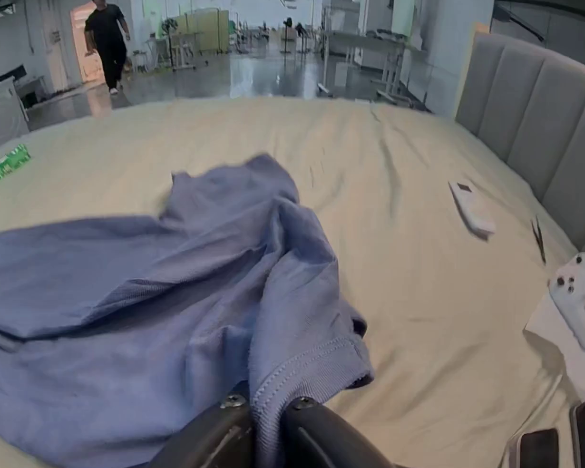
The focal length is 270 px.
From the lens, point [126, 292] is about 203 millimetres away.
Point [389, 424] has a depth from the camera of 168 millimetres.
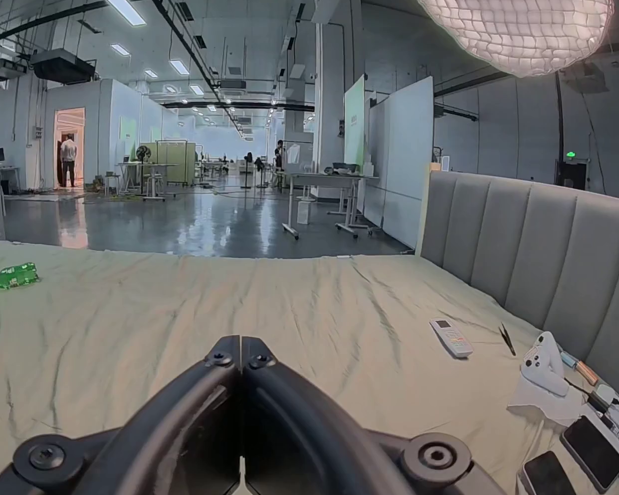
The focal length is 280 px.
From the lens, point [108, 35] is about 4315 millimetres away.
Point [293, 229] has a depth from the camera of 3423 millimetres.
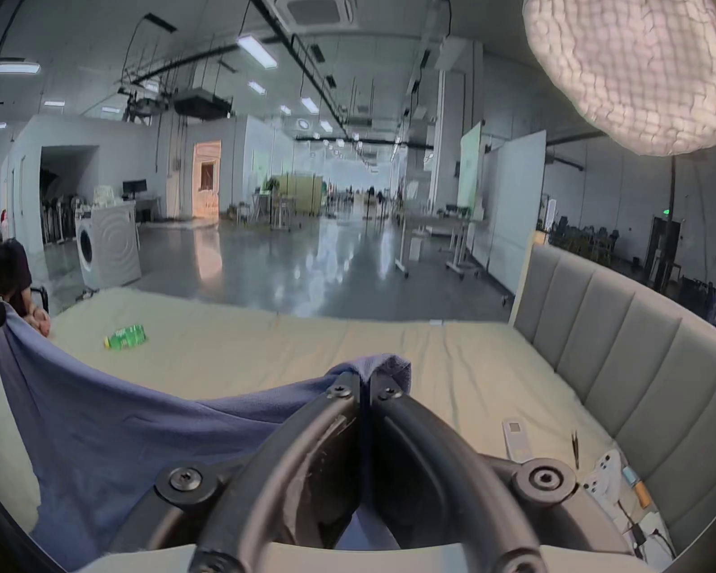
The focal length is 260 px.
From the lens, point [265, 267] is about 3059 millimetres away.
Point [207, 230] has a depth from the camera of 4946 millimetres.
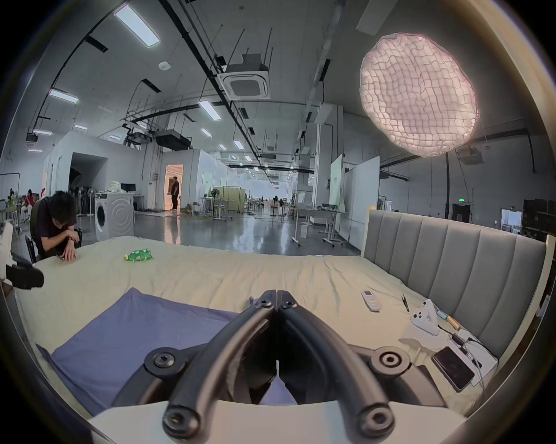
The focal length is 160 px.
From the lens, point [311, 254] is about 2719 millimetres away.
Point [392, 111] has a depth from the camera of 766 millimetres.
